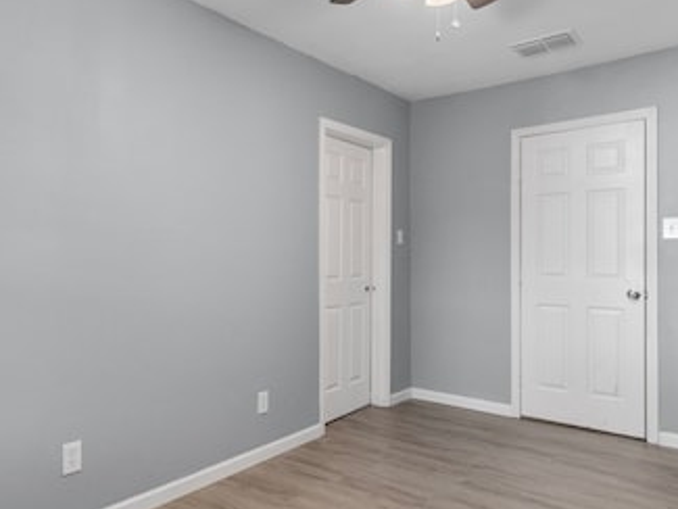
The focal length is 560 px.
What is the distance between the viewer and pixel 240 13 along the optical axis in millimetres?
3096

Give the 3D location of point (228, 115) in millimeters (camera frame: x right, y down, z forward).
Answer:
(-639, -789, 3154)

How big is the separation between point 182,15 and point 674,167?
3183 mm

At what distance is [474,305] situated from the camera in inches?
182

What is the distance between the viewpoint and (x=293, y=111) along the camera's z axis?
363 centimetres

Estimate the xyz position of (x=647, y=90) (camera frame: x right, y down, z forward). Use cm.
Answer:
(203, -109, 389)

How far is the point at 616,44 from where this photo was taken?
146 inches

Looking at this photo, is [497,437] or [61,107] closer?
[61,107]

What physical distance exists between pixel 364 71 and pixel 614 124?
177 centimetres

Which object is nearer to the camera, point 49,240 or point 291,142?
point 49,240

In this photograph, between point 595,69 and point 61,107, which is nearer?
point 61,107

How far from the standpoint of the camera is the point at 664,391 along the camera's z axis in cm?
383

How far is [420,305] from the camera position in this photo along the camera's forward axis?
488 centimetres

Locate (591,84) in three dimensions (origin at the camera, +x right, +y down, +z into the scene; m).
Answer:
(1.75, -1.20, 4.09)

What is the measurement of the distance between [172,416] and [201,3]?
2171mm

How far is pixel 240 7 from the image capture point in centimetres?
302

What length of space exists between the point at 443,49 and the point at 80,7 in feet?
7.34

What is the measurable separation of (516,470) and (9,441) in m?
2.65

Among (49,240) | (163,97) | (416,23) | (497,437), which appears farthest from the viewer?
(497,437)

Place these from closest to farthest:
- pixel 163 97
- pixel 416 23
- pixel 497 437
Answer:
1. pixel 163 97
2. pixel 416 23
3. pixel 497 437

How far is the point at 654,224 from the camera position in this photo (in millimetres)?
3861

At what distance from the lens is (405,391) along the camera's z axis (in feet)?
15.9

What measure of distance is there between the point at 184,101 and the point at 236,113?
1.26 ft
